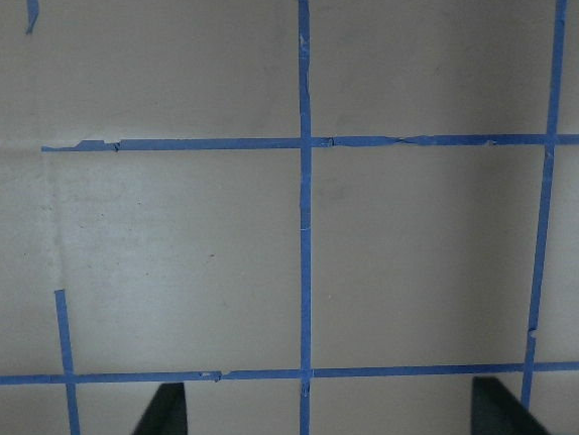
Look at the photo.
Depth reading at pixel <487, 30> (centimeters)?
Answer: Looking through the camera, pixel <487, 30> is about 43.3 cm away.
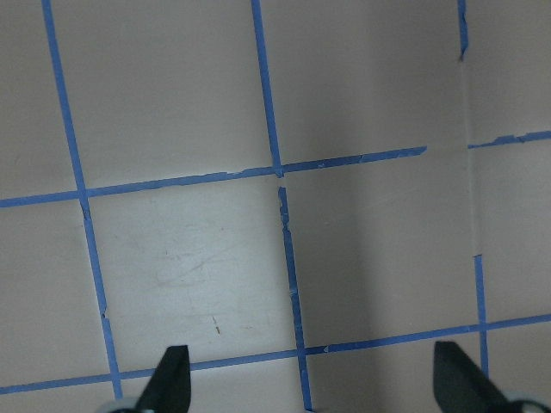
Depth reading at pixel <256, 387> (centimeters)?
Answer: Looking through the camera, pixel <256, 387> is about 52.4 cm away.
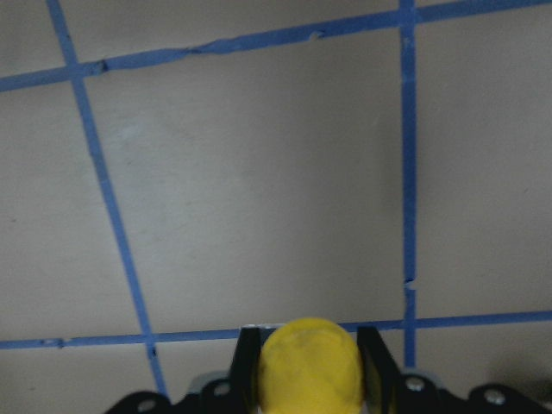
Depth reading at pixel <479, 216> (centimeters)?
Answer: Looking through the camera, pixel <479, 216> is about 30.5 cm away.
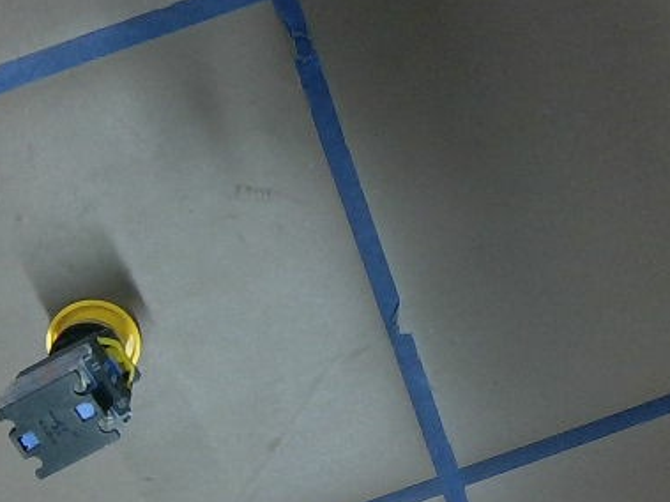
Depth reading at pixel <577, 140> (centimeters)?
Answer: Looking through the camera, pixel <577, 140> is about 31.9 cm away.
